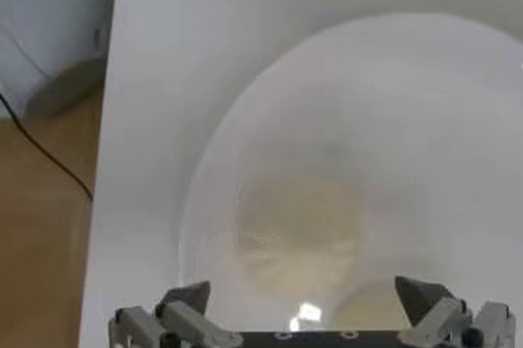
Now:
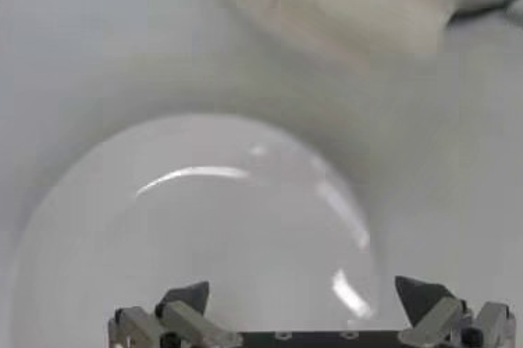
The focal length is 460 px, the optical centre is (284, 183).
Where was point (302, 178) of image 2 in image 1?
[520, 88]
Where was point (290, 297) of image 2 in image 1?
[510, 247]
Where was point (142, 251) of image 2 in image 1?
[325, 200]
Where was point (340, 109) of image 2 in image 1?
out of view
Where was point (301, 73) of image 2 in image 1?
out of view
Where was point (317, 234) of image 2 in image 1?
out of view
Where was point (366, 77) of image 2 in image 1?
out of view
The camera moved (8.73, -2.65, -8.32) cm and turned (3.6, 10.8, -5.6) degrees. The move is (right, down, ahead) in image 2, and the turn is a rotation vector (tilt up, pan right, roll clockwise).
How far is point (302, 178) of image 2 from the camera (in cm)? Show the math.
Same point in image 1: (520, 88)
Lens distortion: small
With the camera's turn undone = (520, 88) rotated by (-3.6, -10.8, 5.6) degrees = (423, 141)
Shift in x = 423 - 302 = 121 px
Pixels from centre = 423 - 284 = 139 px
Depth = (focal length * move right - pixels from centre * move ahead) / shift = (460 * 8.73 - 139 * (-8.32)) / 121 = (4015.8 - (-1156.48)) / 121 = 5172.28 / 121 = 42.7 cm
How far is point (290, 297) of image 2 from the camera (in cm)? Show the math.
Same point in image 1: (510, 247)
Lens distortion: small
With the camera's turn undone = (510, 247) rotated by (-3.6, -10.8, 5.6) degrees = (404, 288)
Shift in x = 404 - 290 = 114 px
Pixels from centre = 404 - 284 = 120 px
Depth = (focal length * move right - pixels from centre * move ahead) / shift = (460 * 8.73 - 120 * (-8.32)) / 114 = (4015.8 - (-998.4)) / 114 = 5014.2 / 114 = 44.0 cm
